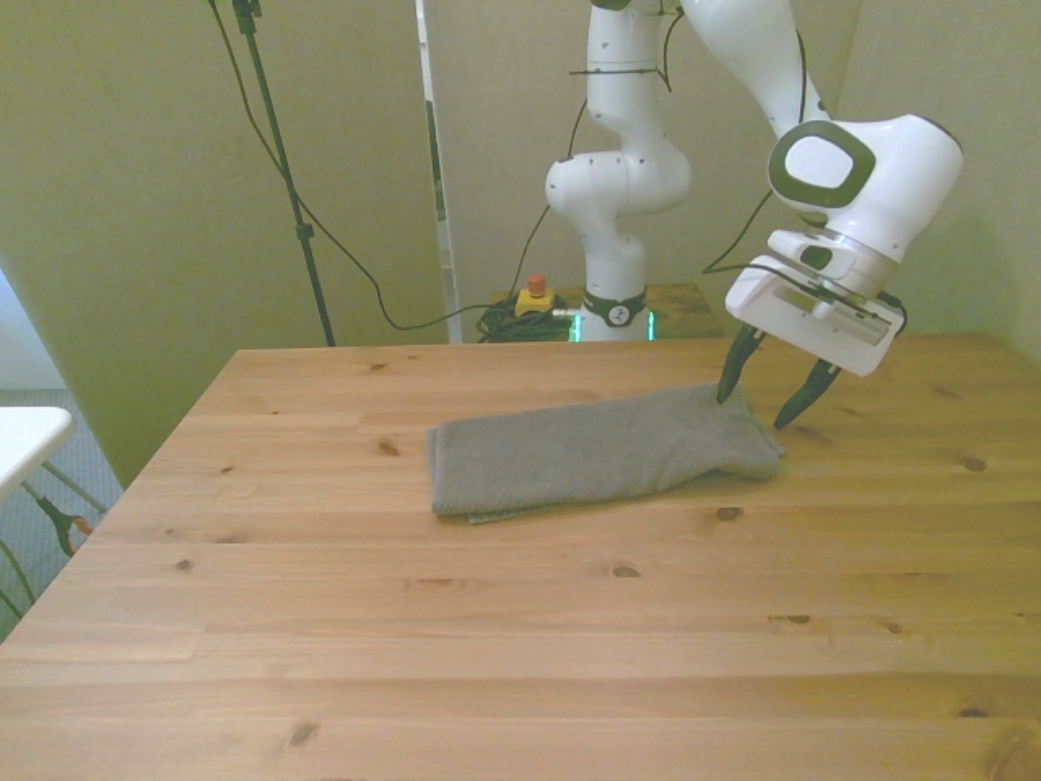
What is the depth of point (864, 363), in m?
0.734
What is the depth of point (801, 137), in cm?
67.6
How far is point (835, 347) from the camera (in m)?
0.723
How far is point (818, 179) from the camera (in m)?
0.664
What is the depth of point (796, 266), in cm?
67.2
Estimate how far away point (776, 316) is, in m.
0.703
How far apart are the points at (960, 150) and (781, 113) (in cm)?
23.2
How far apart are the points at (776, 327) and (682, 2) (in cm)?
41.6
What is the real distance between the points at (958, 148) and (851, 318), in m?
0.188
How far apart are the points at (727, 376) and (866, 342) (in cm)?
15.5
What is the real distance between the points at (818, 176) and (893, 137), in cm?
7.5
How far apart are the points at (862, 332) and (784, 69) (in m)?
0.336
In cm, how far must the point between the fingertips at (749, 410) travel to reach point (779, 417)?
4.1
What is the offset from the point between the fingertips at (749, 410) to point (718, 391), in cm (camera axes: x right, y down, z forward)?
-4.0, -2.4, -1.0
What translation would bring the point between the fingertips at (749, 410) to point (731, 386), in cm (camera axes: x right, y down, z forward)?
-3.1, -2.9, -2.8
